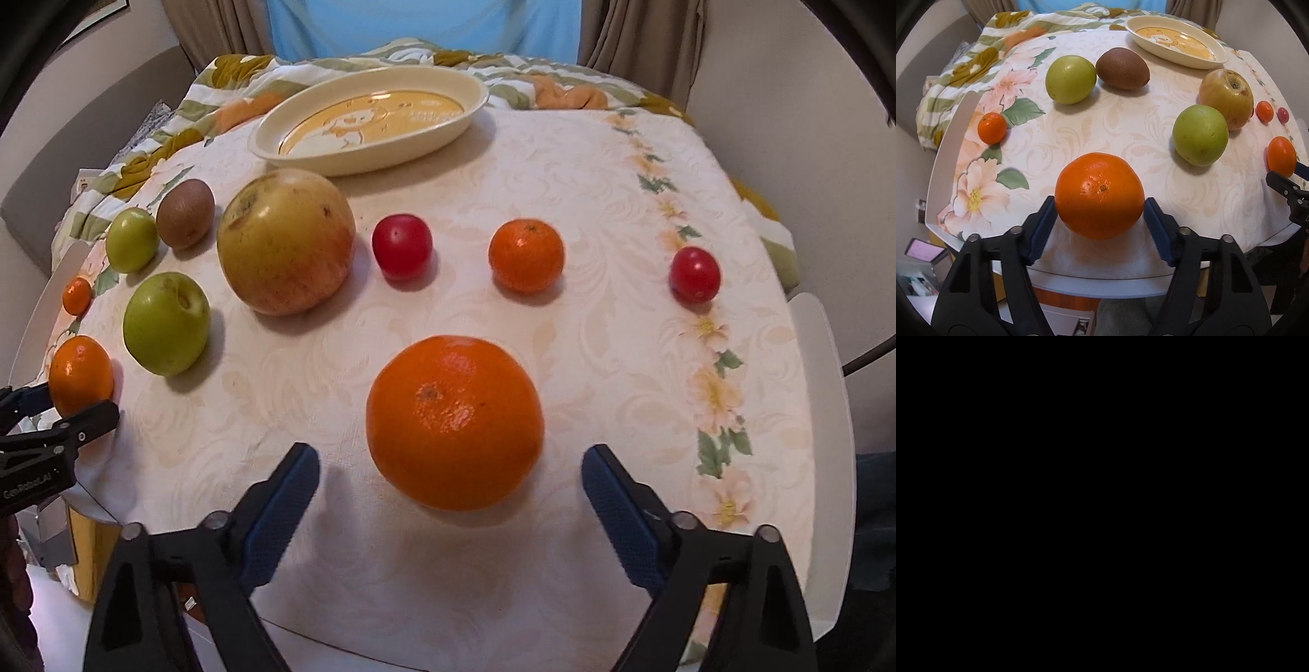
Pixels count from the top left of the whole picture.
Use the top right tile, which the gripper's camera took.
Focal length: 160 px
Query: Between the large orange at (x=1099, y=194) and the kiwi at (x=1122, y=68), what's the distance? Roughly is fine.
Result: around 133 mm
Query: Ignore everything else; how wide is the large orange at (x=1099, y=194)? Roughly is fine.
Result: around 55 mm
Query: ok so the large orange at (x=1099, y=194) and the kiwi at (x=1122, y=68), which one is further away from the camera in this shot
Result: the kiwi
